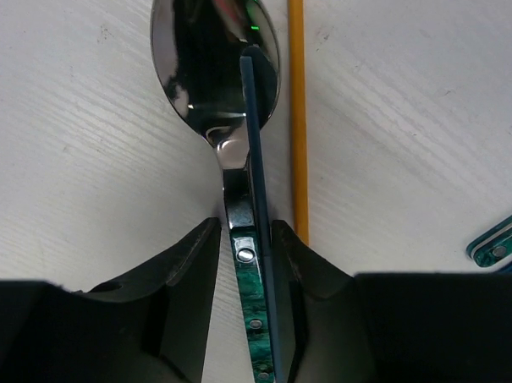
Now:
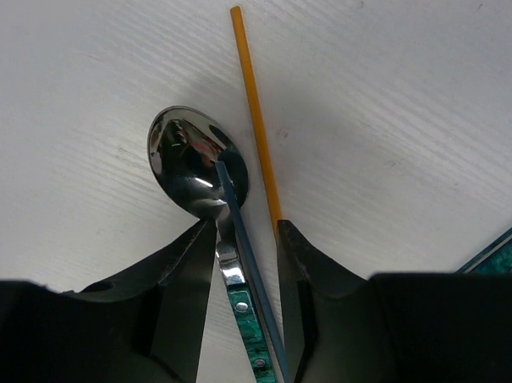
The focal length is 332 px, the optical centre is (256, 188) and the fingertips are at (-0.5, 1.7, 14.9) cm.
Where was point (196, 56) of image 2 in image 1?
out of view
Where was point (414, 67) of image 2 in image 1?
out of view
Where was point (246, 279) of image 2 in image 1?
[255, 222]
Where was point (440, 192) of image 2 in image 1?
[493, 134]
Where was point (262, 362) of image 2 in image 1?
[259, 323]
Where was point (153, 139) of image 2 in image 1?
[161, 11]
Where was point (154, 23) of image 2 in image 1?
out of view
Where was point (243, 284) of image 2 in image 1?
[251, 227]
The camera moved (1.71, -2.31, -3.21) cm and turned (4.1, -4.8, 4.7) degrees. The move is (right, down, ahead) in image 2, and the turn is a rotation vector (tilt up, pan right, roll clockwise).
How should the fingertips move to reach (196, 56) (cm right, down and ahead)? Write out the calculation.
Match in image 1: out of view, so can't triangulate
Depth by eye ≈ 13.7 cm
Right of the camera = (x − centre x) × depth / focal length = (196 − 256) × 13.7 / 332 = -2.5 cm
Down from the camera = (y − centre y) × depth / focal length = (56 − 188) × 13.7 / 332 = -5.4 cm
From the fingertips = (right, down, depth) − fingertips = (-2.5, -5.4, 13.7) − (-0.5, 1.7, 14.9) = (-2.0, -7.1, -1.2) cm
Is that point where the fingertips would close? no
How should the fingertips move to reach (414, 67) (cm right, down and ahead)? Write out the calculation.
Match in image 1: out of view, so can't triangulate
Depth by eye ≈ 13.8 cm
Right of the camera = (x − centre x) × depth / focal length = (414 − 256) × 13.8 / 332 = 6.6 cm
Down from the camera = (y − centre y) × depth / focal length = (67 − 188) × 13.8 / 332 = -5.0 cm
From the fingertips = (right, down, depth) − fingertips = (6.6, -5.0, 13.8) − (-0.5, 1.7, 14.9) = (7.1, -6.7, -1.1) cm
Is that point where the fingertips would close? no
